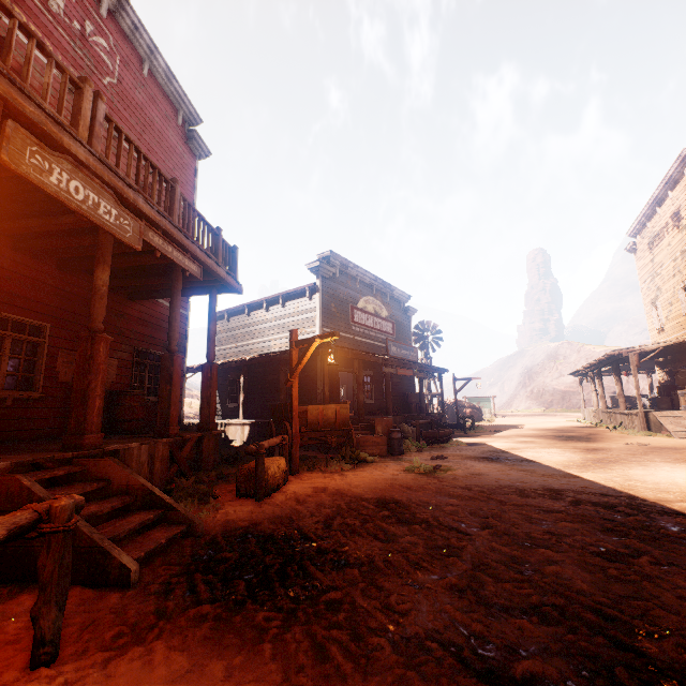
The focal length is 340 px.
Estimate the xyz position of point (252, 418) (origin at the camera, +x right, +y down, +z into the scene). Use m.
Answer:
(-4.59, 3.83, 17.39)

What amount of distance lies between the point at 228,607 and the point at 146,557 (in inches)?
48.7

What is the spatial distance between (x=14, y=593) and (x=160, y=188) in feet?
19.7

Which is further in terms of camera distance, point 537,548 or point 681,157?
point 681,157

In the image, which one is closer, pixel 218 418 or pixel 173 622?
pixel 173 622

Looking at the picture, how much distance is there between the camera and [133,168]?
10.1m

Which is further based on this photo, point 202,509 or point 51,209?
point 51,209

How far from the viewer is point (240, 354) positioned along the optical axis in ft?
61.2

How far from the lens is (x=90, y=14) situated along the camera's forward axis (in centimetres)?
878

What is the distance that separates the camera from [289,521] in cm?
458

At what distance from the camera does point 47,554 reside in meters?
2.12

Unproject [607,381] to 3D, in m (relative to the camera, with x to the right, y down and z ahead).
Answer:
(39.14, 5.64, 50.81)

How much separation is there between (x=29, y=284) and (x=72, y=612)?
6.87m

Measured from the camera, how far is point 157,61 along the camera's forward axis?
36.6 feet

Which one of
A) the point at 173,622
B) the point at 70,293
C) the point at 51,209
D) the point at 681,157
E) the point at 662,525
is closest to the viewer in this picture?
the point at 173,622

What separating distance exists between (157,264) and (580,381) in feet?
100.0

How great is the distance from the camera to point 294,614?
2.51m

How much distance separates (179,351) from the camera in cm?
1204

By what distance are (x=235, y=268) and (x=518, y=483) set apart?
8313 millimetres

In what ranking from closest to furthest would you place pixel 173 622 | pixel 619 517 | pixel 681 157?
pixel 173 622
pixel 619 517
pixel 681 157

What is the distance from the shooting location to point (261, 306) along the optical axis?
1822 centimetres

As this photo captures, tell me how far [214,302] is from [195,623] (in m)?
7.61

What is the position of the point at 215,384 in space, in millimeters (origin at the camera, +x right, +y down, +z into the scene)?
(-3232, 1050, 8727)
